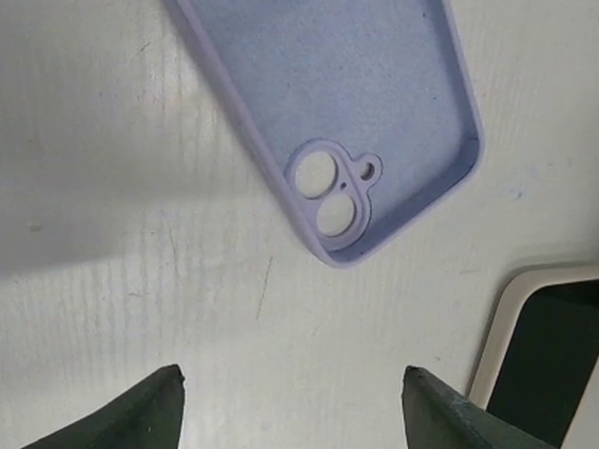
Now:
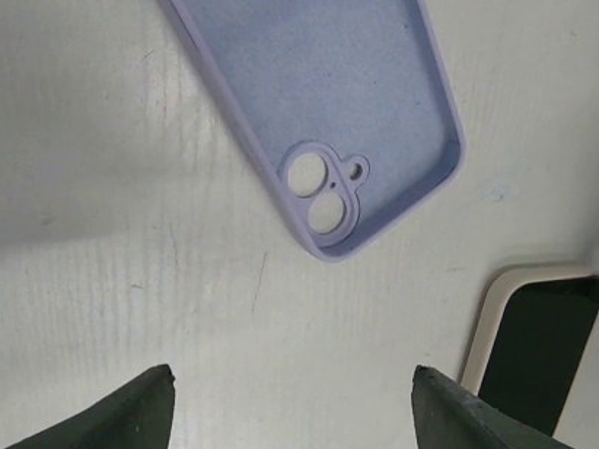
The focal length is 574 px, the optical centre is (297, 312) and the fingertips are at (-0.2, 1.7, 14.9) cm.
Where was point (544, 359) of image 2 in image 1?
[558, 363]
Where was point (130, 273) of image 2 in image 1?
[127, 281]
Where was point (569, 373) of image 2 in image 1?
[582, 379]
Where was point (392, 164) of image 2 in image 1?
[407, 162]
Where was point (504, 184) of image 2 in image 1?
[524, 182]
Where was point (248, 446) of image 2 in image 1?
out of view
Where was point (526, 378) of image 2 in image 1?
[539, 382]
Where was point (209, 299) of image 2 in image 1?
[211, 307]
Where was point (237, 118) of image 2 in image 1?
[241, 114]
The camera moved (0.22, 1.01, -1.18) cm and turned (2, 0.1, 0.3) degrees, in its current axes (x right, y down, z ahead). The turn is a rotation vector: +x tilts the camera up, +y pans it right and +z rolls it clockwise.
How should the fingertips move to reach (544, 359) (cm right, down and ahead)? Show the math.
In image 1: (558, 363)
Lens distortion: small
Without the rotation = (558, 363) rotated by (-2, -0.1, -0.3) degrees = (558, 382)
Shift in y = 382 − 359 = 23 px
Pixels from centre = 382 − 312 = 70 px
Depth = (focal length × move down − pixels from centre × move ahead) ÷ shift = (574 × 1.01 − 70 × (-1.18)) ÷ 23 = (579.74 − (-82.6)) ÷ 23 = 662.34 ÷ 23 = 28.8 cm
Right of the camera = (x − centre x) × depth ÷ focal length = (544 − 297) × 28.8 ÷ 574 = 12.4 cm
Down from the camera = (y − centre y) × depth ÷ focal length = (359 − 312) × 28.8 ÷ 574 = 2.4 cm
From the fingertips = (right, down, depth) − fingertips = (12.4, 2.4, 28.8) − (-0.2, 1.7, 14.9) = (12.6, 0.7, 13.9) cm
If I closed now, would that point be between the fingertips? no
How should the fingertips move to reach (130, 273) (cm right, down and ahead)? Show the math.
In image 1: (127, 281)
Lens distortion: small
Without the rotation = (127, 281) rotated by (-2, -0.1, -0.3) degrees = (126, 302)
Shift in y = 302 − 273 = 29 px
Pixels from centre = 302 − 312 = -10 px
Depth = (focal length × move down − pixels from centre × move ahead) ÷ shift = (574 × 1.01 − (-10) × (-1.18)) ÷ 29 = (579.74 − 11.8) ÷ 29 = 567.94 ÷ 29 = 19.6 cm
Right of the camera = (x − centre x) × depth ÷ focal length = (130 − 297) × 19.6 ÷ 574 = -5.7 cm
Down from the camera = (y − centre y) × depth ÷ focal length = (273 − 312) × 19.6 ÷ 574 = -1.3 cm
From the fingertips = (right, down, depth) − fingertips = (-5.7, -1.3, 19.6) − (-0.2, 1.7, 14.9) = (-5.5, -3.0, 4.7) cm
If I closed now, would that point be between the fingertips? no
